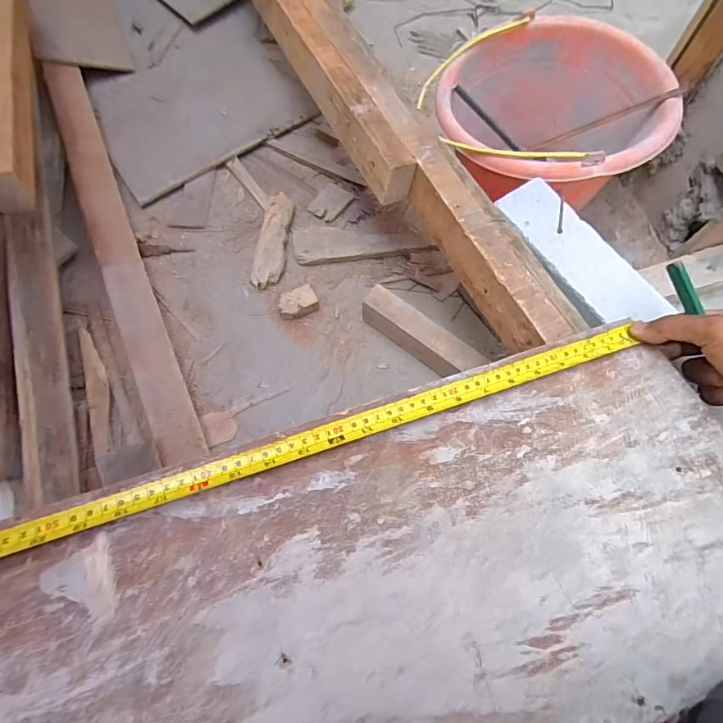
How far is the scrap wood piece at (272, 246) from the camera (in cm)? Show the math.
Endpoints: (281, 192), (263, 289)
True size ~ 15.6 cm
Size in the image = sqrt((281 - 263)**2 + (289 - 192)**2) = 99 px
Focal length ~ 460 px
Depth = focal length * true size / size in the image = 460 * 15.6 / 99 = 72.5 cm
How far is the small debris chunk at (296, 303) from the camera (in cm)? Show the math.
Endpoints: (278, 311), (316, 295)
True size ~ 6.2 cm
Size in the image = sqrt((316 - 278)**2 + (311 - 295)**2) = 41 px
Depth = focal length * true size / size in the image = 460 * 6.2 / 41 = 69.6 cm
